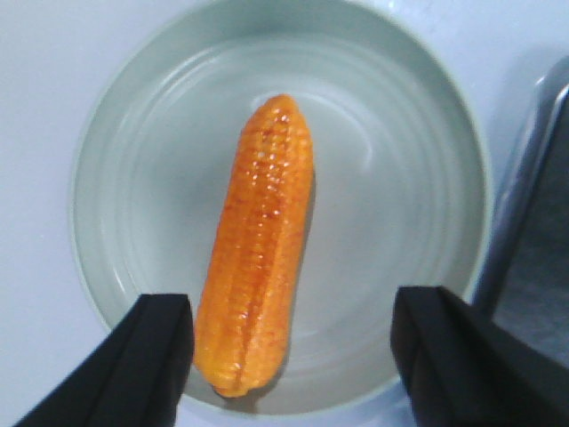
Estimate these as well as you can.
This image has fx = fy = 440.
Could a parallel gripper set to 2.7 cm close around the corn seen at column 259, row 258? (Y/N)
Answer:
N
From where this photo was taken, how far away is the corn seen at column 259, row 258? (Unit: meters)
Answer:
The corn seen at column 259, row 258 sits 0.189 m from the camera.
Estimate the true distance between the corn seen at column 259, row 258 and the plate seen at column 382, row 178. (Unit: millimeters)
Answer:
As the crow flies, the corn seen at column 259, row 258 to the plate seen at column 382, row 178 is 77 mm.
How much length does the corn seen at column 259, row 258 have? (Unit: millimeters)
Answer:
In the real world, the longest dimension of the corn seen at column 259, row 258 is about 136 mm.
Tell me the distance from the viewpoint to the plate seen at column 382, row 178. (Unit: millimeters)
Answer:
The distance from the camera to the plate seen at column 382, row 178 is 219 mm.
